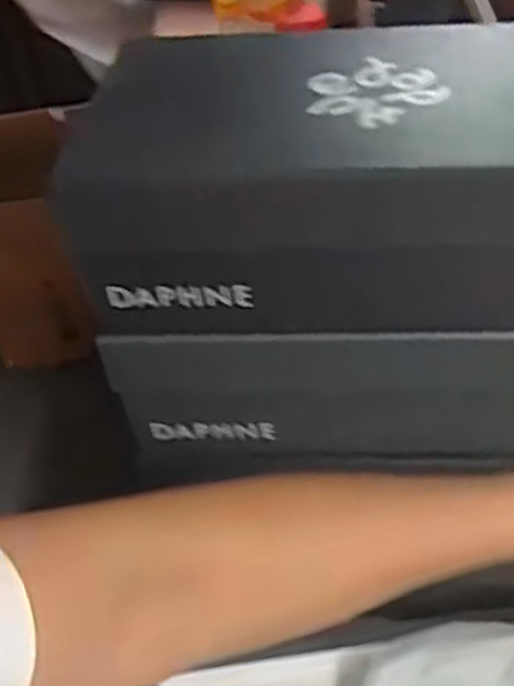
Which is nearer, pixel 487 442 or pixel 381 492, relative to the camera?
pixel 381 492

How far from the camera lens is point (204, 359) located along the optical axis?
47.4 cm

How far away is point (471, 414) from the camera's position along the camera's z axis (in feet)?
1.576

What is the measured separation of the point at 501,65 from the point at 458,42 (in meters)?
0.035

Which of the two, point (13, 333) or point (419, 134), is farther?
point (13, 333)

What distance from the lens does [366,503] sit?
1.286 ft

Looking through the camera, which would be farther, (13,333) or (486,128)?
(13,333)

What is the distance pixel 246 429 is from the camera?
1.665 feet

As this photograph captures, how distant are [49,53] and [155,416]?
2.190 meters

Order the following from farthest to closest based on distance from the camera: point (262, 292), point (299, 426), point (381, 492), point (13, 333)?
point (13, 333)
point (299, 426)
point (262, 292)
point (381, 492)

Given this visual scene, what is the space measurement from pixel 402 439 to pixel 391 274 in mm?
116

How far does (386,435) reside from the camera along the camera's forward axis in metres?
0.496

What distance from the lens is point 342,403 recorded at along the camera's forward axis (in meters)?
0.485

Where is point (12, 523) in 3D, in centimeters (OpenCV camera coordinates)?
(-9.7, 7.2, 34.3)

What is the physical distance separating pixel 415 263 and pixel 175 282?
0.120m

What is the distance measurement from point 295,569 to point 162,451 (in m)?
0.176

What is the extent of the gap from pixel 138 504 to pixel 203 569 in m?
0.039

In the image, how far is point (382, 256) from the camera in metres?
0.420

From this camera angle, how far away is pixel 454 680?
20.93 inches

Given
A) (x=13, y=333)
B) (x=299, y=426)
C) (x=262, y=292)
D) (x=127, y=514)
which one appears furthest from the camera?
(x=13, y=333)

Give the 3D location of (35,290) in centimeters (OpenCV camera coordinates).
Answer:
(-46.6, -10.7, 187.4)

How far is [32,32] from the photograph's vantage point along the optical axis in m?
2.412

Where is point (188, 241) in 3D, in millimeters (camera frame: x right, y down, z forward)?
(-32, -48, 425)
